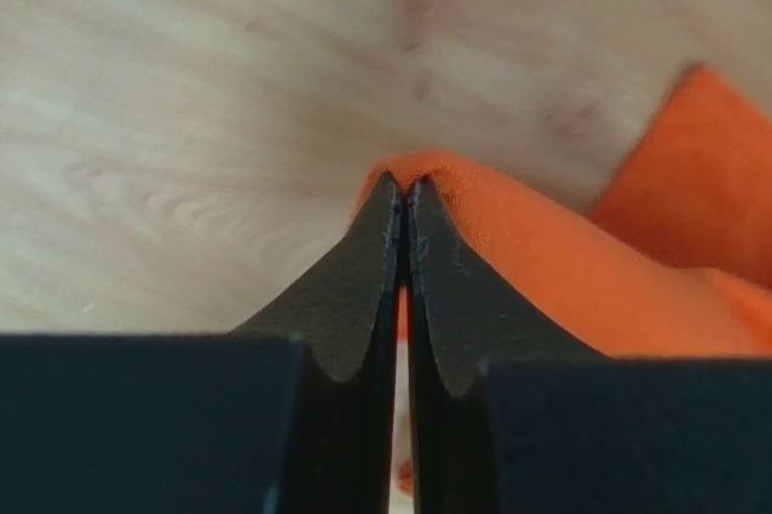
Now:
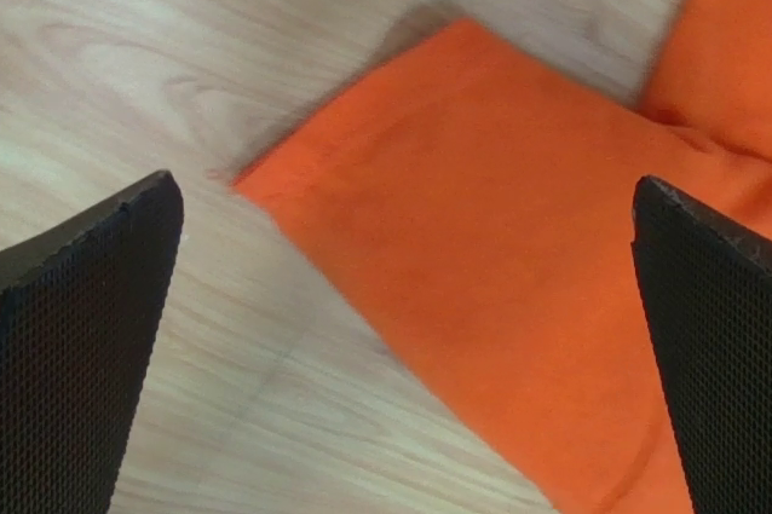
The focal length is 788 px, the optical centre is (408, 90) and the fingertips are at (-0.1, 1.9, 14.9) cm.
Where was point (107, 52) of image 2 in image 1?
[13, 147]
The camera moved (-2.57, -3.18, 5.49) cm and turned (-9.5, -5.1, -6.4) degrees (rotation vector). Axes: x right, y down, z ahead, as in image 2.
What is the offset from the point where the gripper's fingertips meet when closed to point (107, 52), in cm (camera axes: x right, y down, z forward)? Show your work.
Same point in image 1: (13, 147)
Lens distortion: small
Corrected for the turn = (13, 147) rotated by (9.5, 5.1, 6.4) degrees = (99, -23)
Shift in y = -23 - 52 = -75 px
Pixels from centre = -23 - 90 = -113 px
Depth = (focal length * move down - pixels from centre * move ahead) / shift = (788 * (-3.18) - (-113) * 5.49) / (-75) = (-2505.84 - (-620.37)) / (-75) = -1885.47 / (-75) = 25.1 cm
Right of the camera = (x - centre x) * depth / focal length = (107 - 408) * 25.1 / 788 = -9.6 cm
Down from the camera = (y - centre y) * depth / focal length = (52 - 90) * 25.1 / 788 = -1.2 cm
From the fingertips = (right, down, depth) - fingertips = (-9.6, -1.2, 25.1) - (-0.1, 1.9, 14.9) = (-9.5, -3.1, 10.2) cm
Is that point where the fingertips would close? no
